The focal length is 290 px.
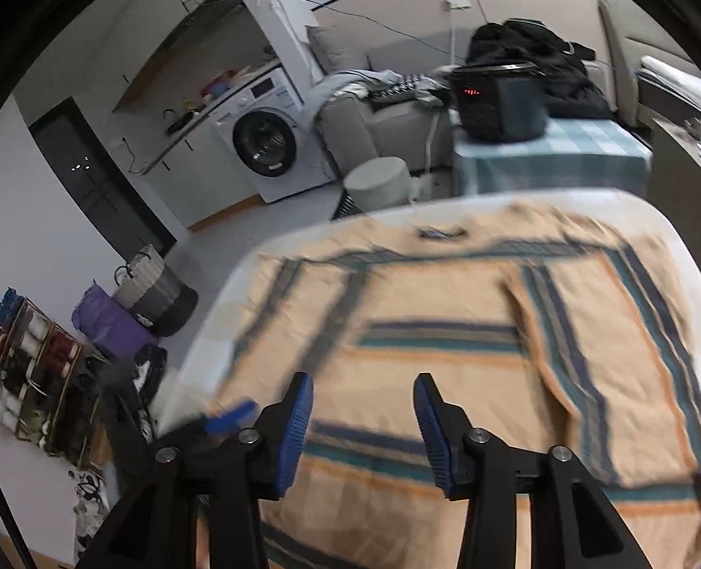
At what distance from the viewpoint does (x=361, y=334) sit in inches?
10.30

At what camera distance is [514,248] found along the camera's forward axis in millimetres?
255

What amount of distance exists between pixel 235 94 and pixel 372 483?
211.1 centimetres

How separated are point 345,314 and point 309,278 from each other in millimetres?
86

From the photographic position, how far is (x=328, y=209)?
1655 millimetres

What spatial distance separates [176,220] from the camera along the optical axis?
2716 millimetres

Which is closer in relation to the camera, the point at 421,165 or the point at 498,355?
the point at 498,355

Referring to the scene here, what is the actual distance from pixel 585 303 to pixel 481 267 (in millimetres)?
107

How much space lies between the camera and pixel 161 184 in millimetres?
2380

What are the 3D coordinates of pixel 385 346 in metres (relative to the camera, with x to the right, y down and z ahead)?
(0.030, 0.053, 0.243)

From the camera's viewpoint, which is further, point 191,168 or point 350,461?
point 191,168

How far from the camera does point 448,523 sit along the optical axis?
12.7 cm

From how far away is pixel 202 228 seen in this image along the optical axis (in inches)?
104.36

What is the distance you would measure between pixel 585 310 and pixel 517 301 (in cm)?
6.4

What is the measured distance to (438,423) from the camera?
77 millimetres

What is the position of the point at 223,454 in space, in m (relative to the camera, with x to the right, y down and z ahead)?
(-0.036, 0.046, 0.064)

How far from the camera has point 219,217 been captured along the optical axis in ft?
8.34

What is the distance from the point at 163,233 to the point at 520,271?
326.2 centimetres

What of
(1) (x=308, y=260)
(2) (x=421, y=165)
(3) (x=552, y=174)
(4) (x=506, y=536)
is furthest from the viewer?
(2) (x=421, y=165)

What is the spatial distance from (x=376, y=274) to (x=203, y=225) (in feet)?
9.57

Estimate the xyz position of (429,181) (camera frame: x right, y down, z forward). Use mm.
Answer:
(398, -536, 1364)

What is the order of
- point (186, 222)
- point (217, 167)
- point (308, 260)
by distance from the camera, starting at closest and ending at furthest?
1. point (308, 260)
2. point (217, 167)
3. point (186, 222)

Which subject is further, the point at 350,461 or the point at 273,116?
the point at 273,116
